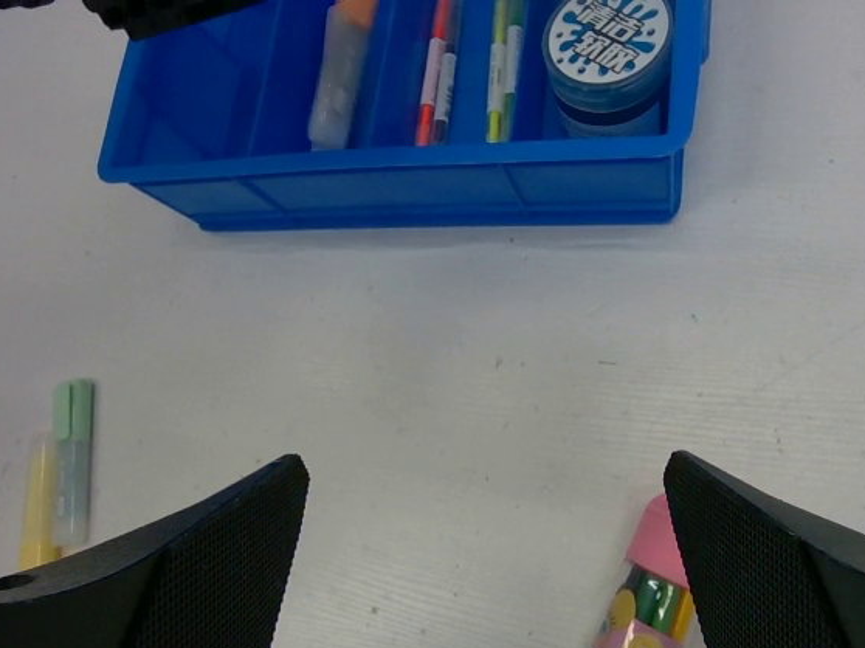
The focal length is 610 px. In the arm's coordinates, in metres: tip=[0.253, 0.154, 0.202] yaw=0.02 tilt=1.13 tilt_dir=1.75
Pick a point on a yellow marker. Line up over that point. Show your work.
Yellow marker: pixel (39, 551)
Spot straight below the gripper: (601, 490)
Offset right in the image ≈ -0.380 m
Offset up in the image ≈ -0.036 m
Image right, in the arm's axes = (cos(yaw), sin(yaw)) = (cos(0.02), sin(0.02)) = (1.000, 0.020)
Image up, in the arm's axes = (-sin(yaw), cos(yaw)) = (-0.020, 1.000)
Move = offset right · image right + offset up · image up = -0.380 · (1.000, 0.020) + (-0.036) · (-0.020, 1.000) = (-0.379, -0.044) m
Goal = tip + move = (0.253, 0.154) + (-0.379, -0.044) = (-0.126, 0.110) m
Length of the move = √((-0.379)² + (-0.044)²) = 0.382 m
Lined up before moving (within 0.02 m)? 0.382 ≥ 0.02, so no
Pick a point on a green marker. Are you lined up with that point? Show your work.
Green marker: pixel (670, 596)
Spot straight below the gripper: (601, 490)
Offset right in the image ≈ 0.034 m
Offset up in the image ≈ -0.049 m
Image right, in the arm's axes = (cos(yaw), sin(yaw)) = (cos(0.02), sin(0.02)) = (1.000, 0.020)
Image up, in the arm's axes = (-sin(yaw), cos(yaw)) = (-0.020, 1.000)
Move = offset right · image right + offset up · image up = 0.034 · (1.000, 0.020) + (-0.049) · (-0.020, 1.000) = (0.035, -0.048) m
Goal = tip + move = (0.253, 0.154) + (0.035, -0.048) = (0.288, 0.106) m
Length of the move = √(0.035² + (-0.048)²) = 0.059 m
Lined up (within 0.02 m)? 0.059 ≥ 0.02, so no
